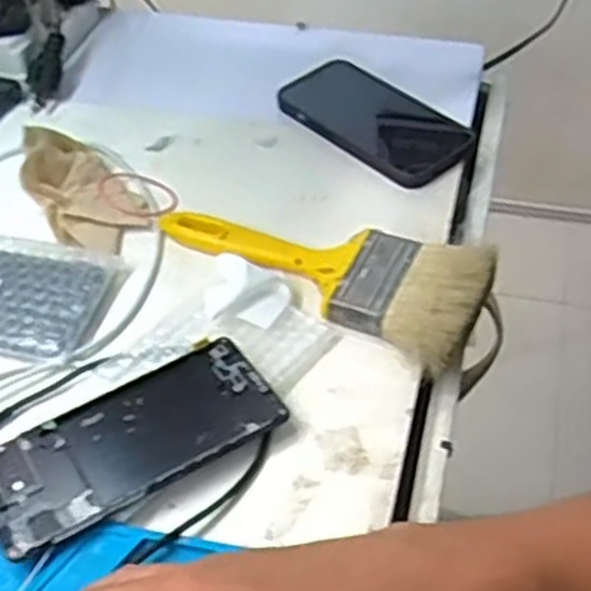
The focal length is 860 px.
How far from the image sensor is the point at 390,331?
1.650 feet

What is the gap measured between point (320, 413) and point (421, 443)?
0.06 metres

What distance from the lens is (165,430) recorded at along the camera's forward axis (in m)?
0.46

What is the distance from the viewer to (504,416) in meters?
1.30

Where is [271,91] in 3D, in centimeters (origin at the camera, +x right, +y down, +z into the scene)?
(-1.9, -16.2, 69.7)

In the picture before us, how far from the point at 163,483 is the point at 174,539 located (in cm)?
3.1

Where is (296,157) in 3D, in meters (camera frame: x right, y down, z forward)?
(0.001, -0.102, 0.650)

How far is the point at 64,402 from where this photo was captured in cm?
49.1

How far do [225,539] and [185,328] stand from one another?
144mm

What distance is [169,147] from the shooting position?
66.8 centimetres

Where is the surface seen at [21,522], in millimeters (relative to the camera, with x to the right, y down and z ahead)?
(-136, 113, 422)

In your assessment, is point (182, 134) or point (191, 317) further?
point (182, 134)

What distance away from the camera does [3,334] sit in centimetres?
51.5

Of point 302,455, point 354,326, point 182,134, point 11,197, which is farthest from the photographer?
point 182,134

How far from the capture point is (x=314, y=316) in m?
0.52

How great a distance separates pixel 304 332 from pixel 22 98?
13.43 inches

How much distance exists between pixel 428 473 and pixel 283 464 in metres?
0.08

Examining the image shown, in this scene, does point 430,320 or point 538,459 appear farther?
point 538,459

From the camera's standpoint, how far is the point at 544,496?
4.270ft

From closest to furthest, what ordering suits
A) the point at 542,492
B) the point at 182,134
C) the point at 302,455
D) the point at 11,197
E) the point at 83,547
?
the point at 83,547 → the point at 302,455 → the point at 11,197 → the point at 182,134 → the point at 542,492

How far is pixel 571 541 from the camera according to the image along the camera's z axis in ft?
1.17

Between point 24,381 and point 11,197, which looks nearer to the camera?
point 24,381

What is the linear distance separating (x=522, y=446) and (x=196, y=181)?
84.5 centimetres
